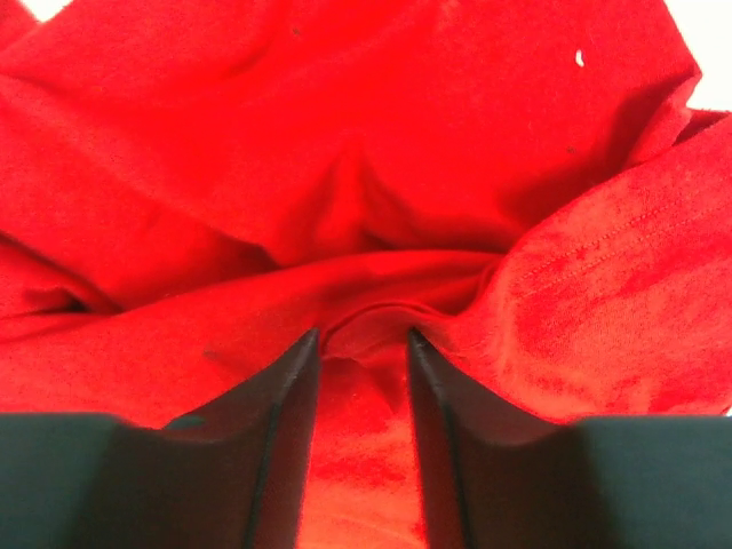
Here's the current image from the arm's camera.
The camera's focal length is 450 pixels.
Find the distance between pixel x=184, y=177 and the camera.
118 mm
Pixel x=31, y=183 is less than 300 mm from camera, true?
yes
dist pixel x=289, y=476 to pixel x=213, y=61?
114 mm
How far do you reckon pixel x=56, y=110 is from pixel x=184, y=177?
37 mm
